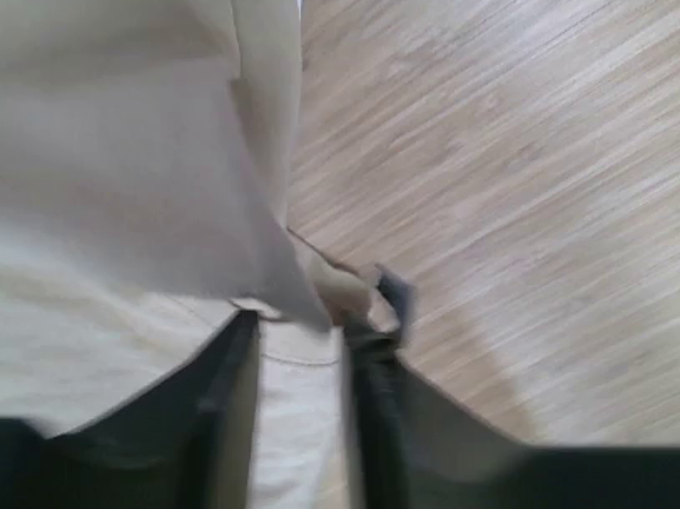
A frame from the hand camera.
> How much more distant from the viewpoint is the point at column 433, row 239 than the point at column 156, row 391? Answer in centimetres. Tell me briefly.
Around 13.7 cm, I think.
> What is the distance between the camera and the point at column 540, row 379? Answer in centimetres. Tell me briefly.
Around 27.6 cm.
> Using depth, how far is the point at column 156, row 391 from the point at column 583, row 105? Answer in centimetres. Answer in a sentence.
The distance is about 16.8 cm.
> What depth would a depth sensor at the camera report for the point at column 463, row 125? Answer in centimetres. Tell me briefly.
20.9 cm.
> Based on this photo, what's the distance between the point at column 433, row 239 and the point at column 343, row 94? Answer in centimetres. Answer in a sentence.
It comes to 6.3 cm.
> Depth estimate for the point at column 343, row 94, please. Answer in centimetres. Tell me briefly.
About 20.0 cm from the camera.
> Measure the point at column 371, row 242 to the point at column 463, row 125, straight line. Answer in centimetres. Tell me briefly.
~5.1 cm
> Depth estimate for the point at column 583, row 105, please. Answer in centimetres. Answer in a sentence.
The camera is 20.9 cm from the point at column 583, row 105.
